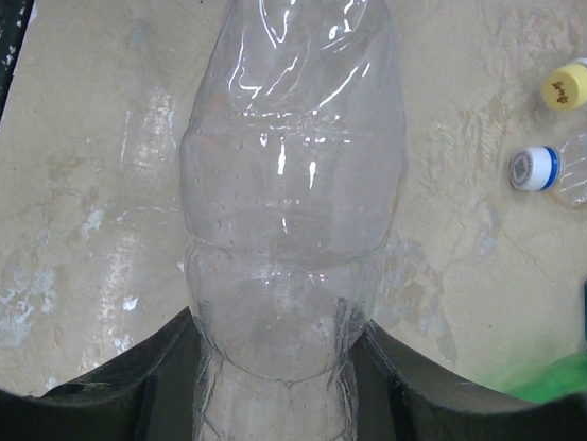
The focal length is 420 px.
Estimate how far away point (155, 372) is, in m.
0.084
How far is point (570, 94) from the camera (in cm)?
27.9
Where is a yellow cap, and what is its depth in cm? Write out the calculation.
Pixel: (569, 87)
Edges: (559, 68), (578, 106)
Apparent size = √((578 - 559)² + (106 - 68)²) = 42 px
Physical size ≈ 2.9 cm
Distance = focal length · physical size / apparent size = 420 · 2.9 / 42 = 29.0 cm
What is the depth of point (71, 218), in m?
0.270
